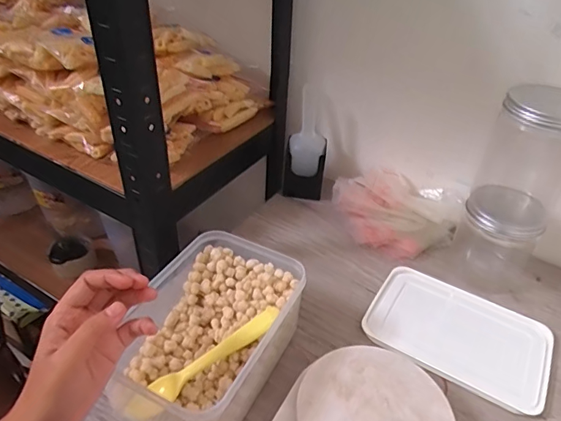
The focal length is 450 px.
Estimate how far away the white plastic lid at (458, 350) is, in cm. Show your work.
Endpoints: (376, 292), (549, 379)
Physical span ≈ 21.8 cm
Span in pixels = √((549 − 376)² + (379 − 292)²) = 194 px
Depth = focal length × physical span ÷ span in pixels = 450 × 21.8 ÷ 194 = 50.6 cm
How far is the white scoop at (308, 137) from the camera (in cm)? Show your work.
Endpoints: (307, 84), (307, 177)
Physical span ≈ 14.0 cm
Span in pixels = 177 − 84 = 93 px
Depth = focal length × physical span ÷ span in pixels = 450 × 14.0 ÷ 93 = 67.7 cm
